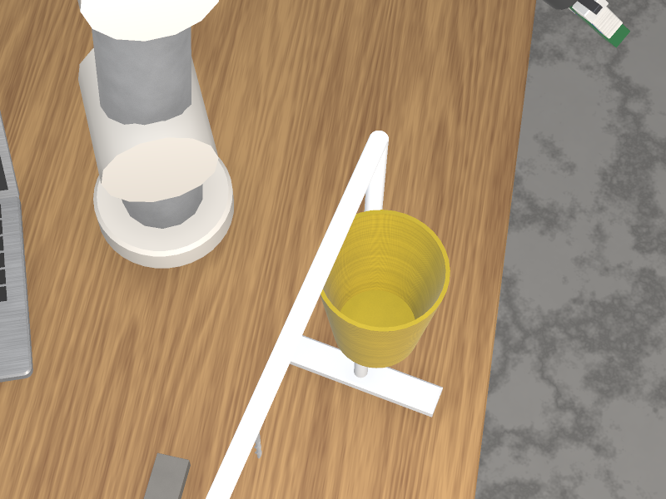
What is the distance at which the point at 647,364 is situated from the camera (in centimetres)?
233.2

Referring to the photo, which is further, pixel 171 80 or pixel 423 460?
pixel 423 460

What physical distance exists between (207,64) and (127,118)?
32.5 centimetres

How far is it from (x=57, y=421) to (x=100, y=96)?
326 mm

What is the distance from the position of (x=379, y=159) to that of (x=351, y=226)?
2.01 inches

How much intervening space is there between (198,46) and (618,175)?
119.4 cm

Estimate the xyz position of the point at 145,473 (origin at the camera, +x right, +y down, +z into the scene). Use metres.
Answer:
(-0.178, 0.213, 1.294)

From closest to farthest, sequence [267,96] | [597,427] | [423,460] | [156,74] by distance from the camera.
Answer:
[156,74] < [423,460] < [267,96] < [597,427]

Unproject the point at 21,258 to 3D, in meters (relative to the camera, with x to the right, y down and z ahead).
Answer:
(-0.316, 0.009, 1.382)

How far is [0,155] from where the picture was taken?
138.7 centimetres

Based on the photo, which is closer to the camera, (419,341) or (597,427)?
(419,341)

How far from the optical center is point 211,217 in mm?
1380

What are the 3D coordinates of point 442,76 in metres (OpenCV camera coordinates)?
(0.120, -0.191, 1.502)

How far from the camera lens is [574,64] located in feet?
8.560

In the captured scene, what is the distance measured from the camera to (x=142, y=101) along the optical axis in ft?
3.828

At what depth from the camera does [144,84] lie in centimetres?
114.6

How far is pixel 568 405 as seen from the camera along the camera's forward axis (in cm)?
229.7

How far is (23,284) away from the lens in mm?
1369

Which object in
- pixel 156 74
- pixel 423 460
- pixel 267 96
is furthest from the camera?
pixel 267 96

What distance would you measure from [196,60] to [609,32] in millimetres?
466

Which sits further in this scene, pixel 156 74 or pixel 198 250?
pixel 198 250

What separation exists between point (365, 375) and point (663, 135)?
1.388 m

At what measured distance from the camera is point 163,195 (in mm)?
1279
